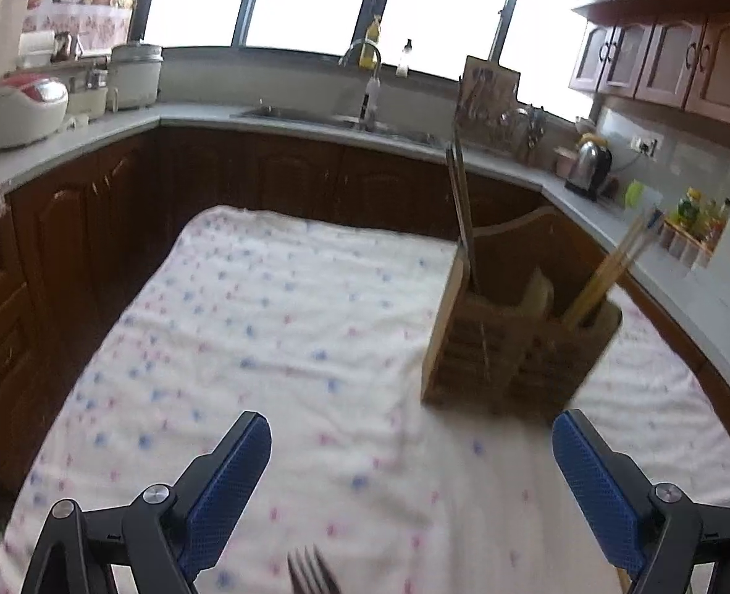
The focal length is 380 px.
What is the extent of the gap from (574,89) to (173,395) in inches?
79.36

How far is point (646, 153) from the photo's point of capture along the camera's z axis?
1249 mm

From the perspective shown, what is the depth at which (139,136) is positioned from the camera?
1.035 meters

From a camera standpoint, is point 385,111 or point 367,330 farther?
point 385,111

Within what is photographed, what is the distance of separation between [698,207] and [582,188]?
18.31 inches

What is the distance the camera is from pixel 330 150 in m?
1.185

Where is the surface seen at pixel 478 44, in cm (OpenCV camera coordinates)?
(52.5, -128.3, 154.3)

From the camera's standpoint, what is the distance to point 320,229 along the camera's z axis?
1.880ft

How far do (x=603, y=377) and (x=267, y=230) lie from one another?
50.7cm

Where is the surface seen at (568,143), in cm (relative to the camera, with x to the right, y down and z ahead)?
(99.9, -78.8, 160.2)

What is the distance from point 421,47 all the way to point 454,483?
6.247 feet

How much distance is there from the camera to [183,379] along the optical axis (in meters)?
0.296

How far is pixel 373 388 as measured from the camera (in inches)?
13.08

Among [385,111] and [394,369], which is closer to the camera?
[394,369]

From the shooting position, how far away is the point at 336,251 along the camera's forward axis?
535mm

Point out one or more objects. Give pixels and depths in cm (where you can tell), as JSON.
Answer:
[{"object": "kettle", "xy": [588, 168], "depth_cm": 120.3}, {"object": "tall metal handle", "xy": [465, 218], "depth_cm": 28.9}, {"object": "dish rack", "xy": [496, 114], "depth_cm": 141.2}, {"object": "kitchen counter", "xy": [641, 251]}, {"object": "cloth-covered table", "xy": [258, 319], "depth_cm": 38.4}, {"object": "wooden utensil holder", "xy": [504, 355], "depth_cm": 29.1}]

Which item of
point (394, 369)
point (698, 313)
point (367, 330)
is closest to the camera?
point (394, 369)

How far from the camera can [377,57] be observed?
1422 mm
